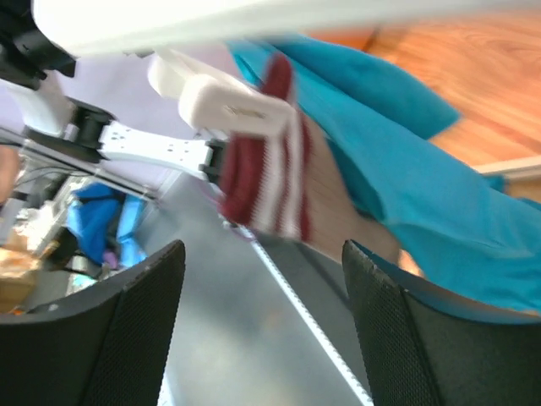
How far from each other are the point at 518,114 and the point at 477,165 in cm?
8.5

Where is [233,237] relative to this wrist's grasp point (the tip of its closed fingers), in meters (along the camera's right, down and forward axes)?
(-0.068, 0.054, 0.538)

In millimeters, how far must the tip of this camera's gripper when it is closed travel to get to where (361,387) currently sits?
400

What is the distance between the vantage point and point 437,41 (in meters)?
0.55

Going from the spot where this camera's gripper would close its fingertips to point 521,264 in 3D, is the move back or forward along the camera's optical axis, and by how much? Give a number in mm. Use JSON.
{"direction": "forward", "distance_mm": 213}

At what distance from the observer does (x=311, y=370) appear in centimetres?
49.5

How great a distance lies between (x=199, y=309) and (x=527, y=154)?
616 mm

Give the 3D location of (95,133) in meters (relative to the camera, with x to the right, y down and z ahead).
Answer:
(-0.301, -0.121, 0.573)

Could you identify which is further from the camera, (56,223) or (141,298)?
(56,223)

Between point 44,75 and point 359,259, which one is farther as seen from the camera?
point 44,75

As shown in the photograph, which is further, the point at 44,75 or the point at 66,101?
the point at 66,101

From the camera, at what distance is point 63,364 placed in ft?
0.20

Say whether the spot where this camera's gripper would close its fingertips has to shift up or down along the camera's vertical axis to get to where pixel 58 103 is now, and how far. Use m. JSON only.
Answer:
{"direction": "up", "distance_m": 0.163}

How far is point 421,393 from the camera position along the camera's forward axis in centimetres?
7.7

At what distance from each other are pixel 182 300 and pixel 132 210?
32.1 centimetres

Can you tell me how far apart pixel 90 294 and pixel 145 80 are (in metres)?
0.75

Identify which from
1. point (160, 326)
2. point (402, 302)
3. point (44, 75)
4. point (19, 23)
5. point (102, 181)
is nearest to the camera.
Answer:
point (402, 302)

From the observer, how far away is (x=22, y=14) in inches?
11.63

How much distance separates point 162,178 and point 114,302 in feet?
2.84

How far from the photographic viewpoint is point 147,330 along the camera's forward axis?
101mm

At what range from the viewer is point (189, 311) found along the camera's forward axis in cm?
69.5

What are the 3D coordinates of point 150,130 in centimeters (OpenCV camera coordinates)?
(-29.0, -17.7, 81.7)

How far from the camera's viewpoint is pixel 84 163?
2.561 feet

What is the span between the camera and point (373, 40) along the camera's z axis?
0.63m

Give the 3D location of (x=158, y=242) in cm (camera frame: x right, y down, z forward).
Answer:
(-28.1, 10.6, 84.8)

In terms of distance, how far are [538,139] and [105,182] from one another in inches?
34.10

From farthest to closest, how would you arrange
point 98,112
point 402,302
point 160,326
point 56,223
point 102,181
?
point 56,223, point 102,181, point 98,112, point 160,326, point 402,302
